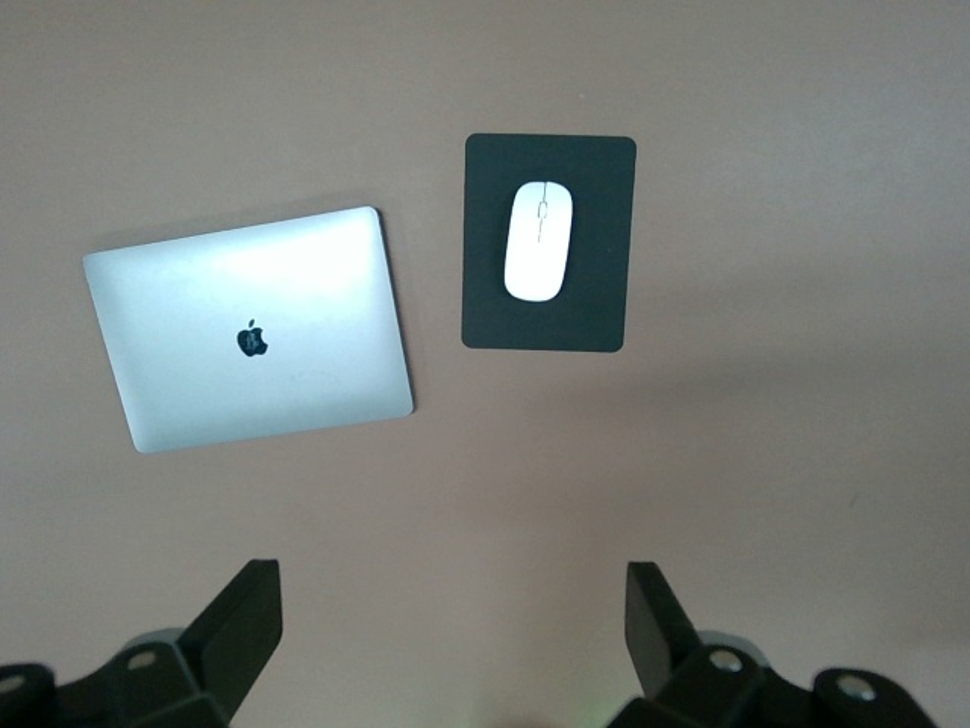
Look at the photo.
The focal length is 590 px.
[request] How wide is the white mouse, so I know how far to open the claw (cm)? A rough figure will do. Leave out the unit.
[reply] 6
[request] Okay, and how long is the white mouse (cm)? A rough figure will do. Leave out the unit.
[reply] 11
